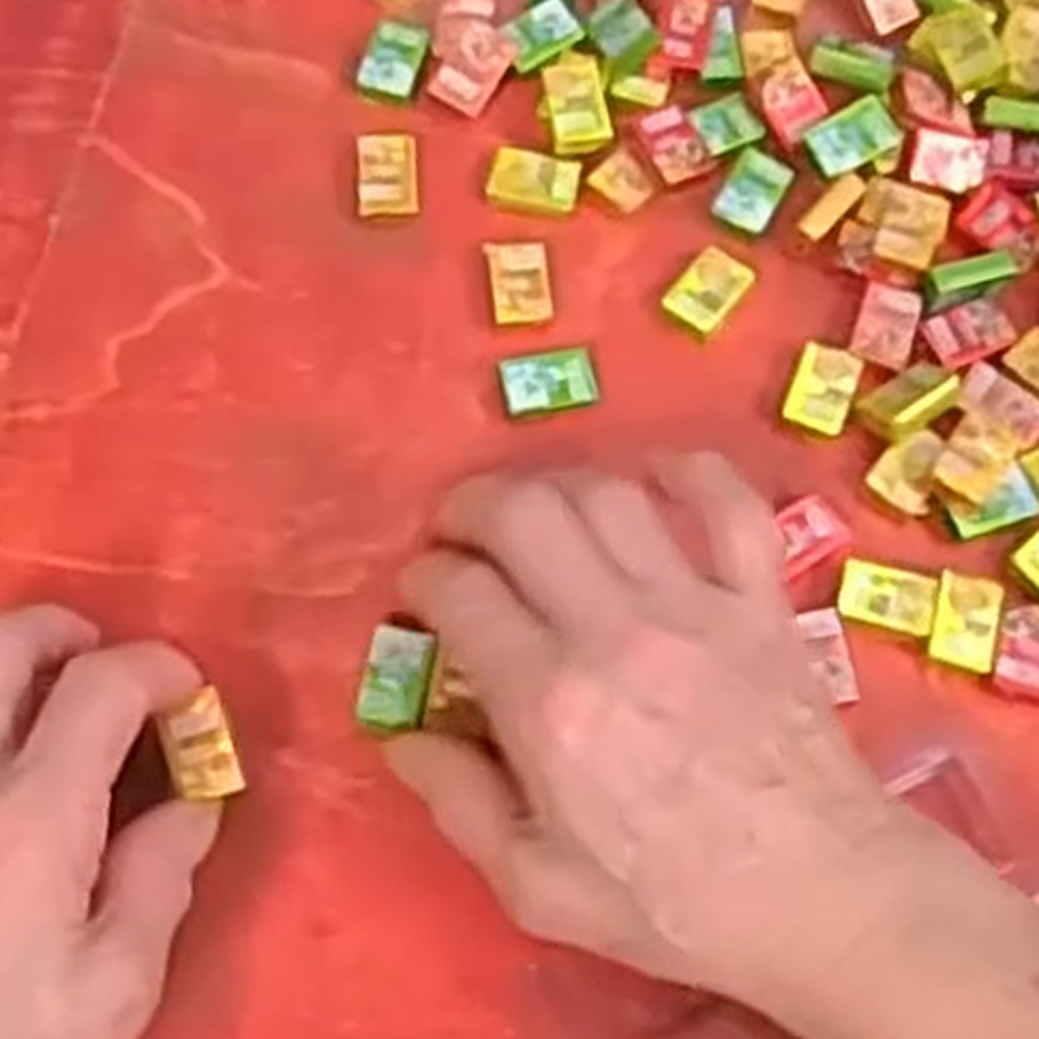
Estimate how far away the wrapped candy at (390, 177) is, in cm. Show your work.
Edge pixels: (386, 132), (386, 221)
True size ≈ 2.6 cm
Size in the image = 221 − 132 = 89 px
Focal length ≈ 1610 px
Distance = focal length × true size / size in the image = 1610 × 2.6 / 89 = 47.0 cm
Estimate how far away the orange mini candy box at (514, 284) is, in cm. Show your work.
Edge pixels: (518, 241), (518, 328)
True size ≈ 2.5 cm
Size in the image = 328 − 241 = 87 px
Distance = focal length × true size / size in the image = 1610 × 2.5 / 87 = 46.3 cm
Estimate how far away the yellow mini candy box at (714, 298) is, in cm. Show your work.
Edge pixels: (732, 253), (679, 327)
True size ≈ 2.6 cm
Size in the image = √((732 − 679)² + (327 − 253)²) = 91 px
Distance = focal length × true size / size in the image = 1610 × 2.6 / 91 = 46.0 cm
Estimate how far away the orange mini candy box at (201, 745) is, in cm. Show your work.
Edge pixels: (199, 688), (229, 800)
True size ≈ 2.8 cm
Size in the image = √((229 − 199)² + (800 − 688)²) = 116 px
Distance = focal length × true size / size in the image = 1610 × 2.8 / 116 = 38.9 cm
